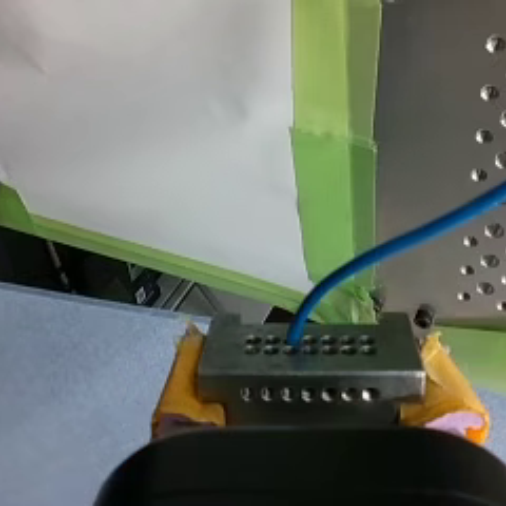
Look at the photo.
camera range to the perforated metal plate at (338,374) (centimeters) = 11.4
